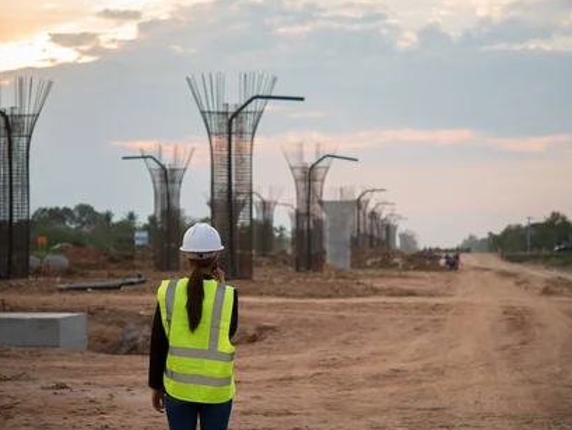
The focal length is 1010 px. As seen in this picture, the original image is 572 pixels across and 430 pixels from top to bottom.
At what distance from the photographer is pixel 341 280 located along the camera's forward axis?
118 feet

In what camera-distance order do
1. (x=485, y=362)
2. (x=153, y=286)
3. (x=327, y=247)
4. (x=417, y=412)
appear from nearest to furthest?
1. (x=417, y=412)
2. (x=485, y=362)
3. (x=153, y=286)
4. (x=327, y=247)

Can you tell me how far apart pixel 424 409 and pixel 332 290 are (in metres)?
19.2

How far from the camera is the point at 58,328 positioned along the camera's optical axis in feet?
44.6

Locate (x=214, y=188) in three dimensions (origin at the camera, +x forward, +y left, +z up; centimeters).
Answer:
(2821, 199, 74)

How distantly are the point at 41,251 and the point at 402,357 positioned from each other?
149 ft

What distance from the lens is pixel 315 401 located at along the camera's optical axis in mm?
9773

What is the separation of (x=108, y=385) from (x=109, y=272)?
28167mm

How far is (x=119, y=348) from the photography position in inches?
642

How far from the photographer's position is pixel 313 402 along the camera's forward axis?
31.8ft

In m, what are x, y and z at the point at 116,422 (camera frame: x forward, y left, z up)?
(8.37, 1.41, -1.72)

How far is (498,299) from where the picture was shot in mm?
25417

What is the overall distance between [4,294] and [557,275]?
87.1 feet

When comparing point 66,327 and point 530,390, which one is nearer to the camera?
point 530,390

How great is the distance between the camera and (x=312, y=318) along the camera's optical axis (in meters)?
18.6

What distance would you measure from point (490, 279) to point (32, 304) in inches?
975

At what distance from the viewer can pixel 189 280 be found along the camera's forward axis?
4731 millimetres

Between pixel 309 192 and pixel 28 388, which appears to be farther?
pixel 309 192

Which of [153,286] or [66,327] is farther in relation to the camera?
[153,286]

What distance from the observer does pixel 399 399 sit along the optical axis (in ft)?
32.5

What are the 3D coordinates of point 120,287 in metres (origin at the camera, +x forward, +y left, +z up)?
(27.22, 4.45, -1.96)

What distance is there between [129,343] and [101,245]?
5830cm

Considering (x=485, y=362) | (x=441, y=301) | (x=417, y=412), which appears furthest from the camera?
(x=441, y=301)
